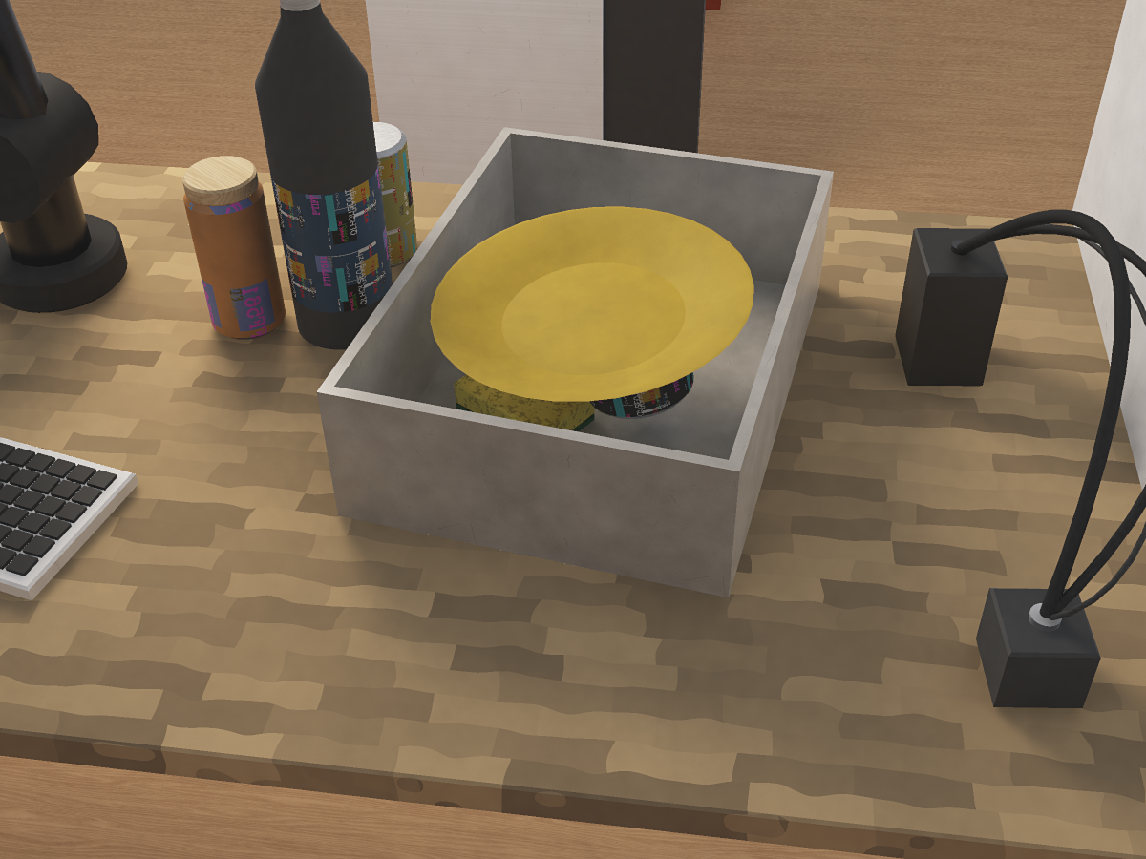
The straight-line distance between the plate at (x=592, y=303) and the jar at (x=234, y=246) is 12.1 inches.
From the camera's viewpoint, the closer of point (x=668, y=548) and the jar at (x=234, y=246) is point (x=668, y=548).
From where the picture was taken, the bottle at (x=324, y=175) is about 42.5 inches away.
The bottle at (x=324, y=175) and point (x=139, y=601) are 14.1 inches apart.
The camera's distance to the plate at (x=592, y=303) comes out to 42.3 inches.
